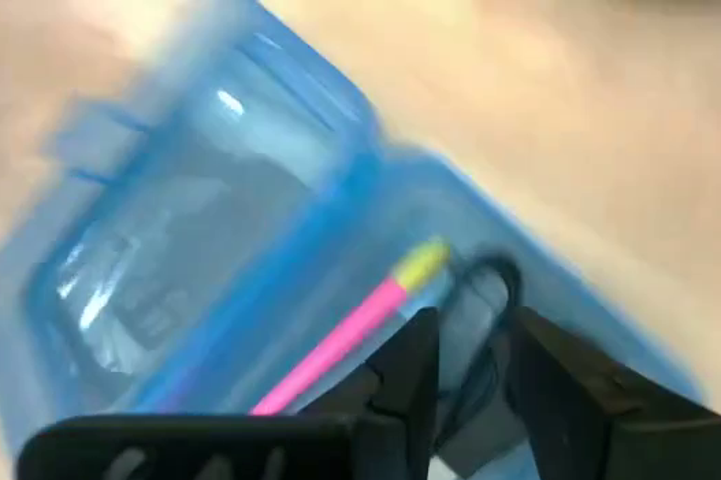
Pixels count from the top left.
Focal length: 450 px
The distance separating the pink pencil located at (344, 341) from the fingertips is 9 cm.
